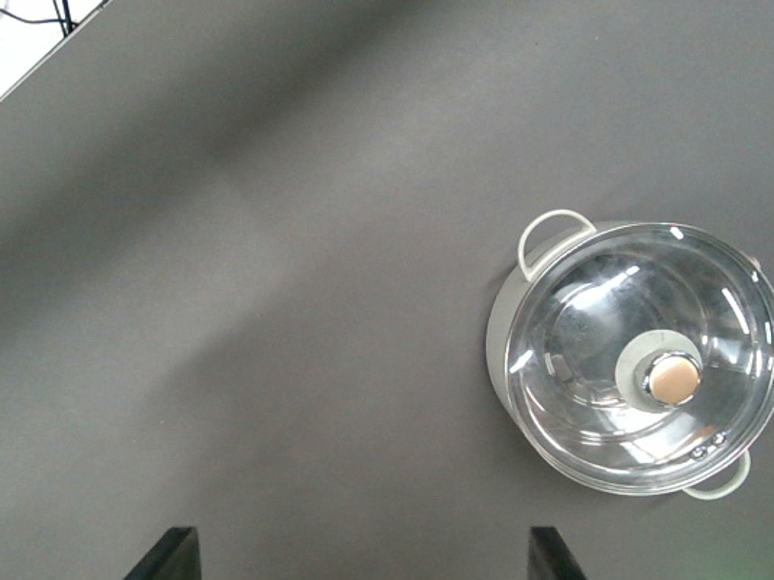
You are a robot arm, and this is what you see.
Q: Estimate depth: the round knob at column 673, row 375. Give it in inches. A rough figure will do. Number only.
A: 17
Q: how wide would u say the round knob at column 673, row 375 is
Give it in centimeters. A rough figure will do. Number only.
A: 4
